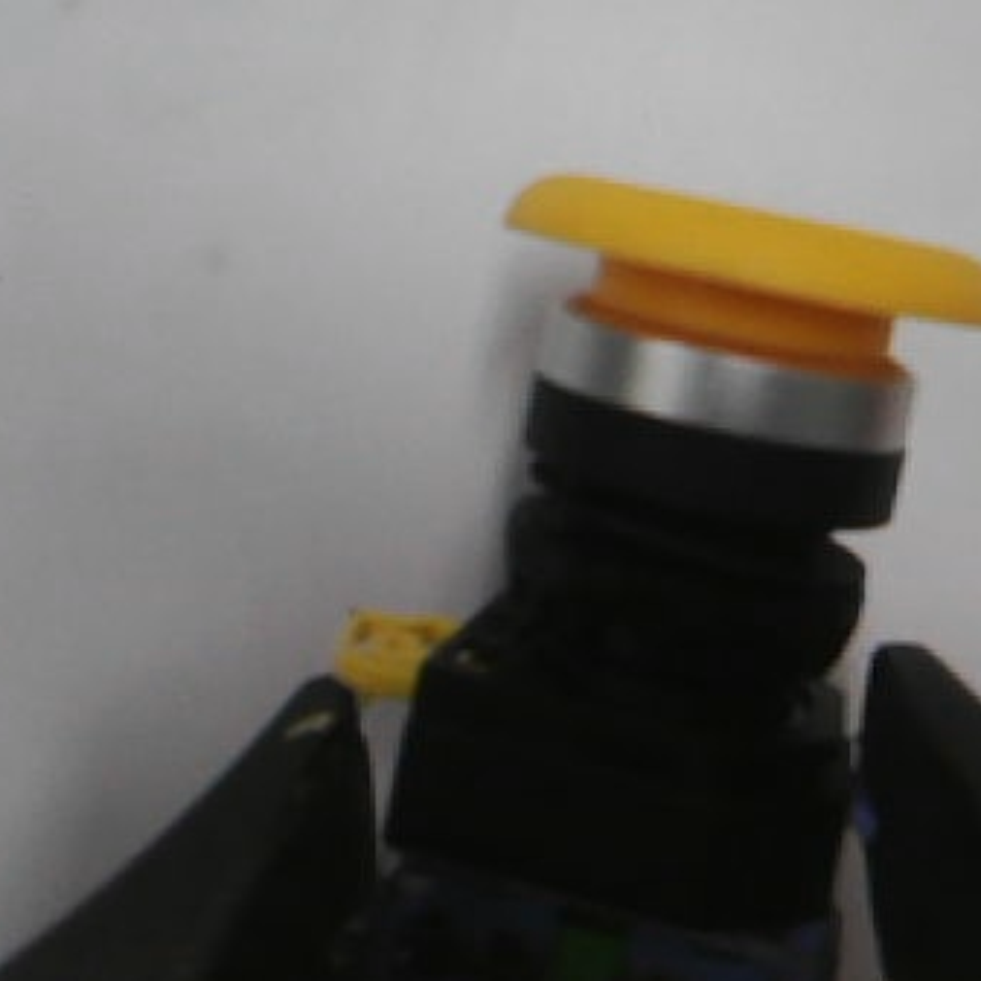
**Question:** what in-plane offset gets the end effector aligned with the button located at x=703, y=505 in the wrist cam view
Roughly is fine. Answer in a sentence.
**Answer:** For a straight-on approach to the button located at x=703, y=505, shift the end effector 0cm to the right and 3cm up.

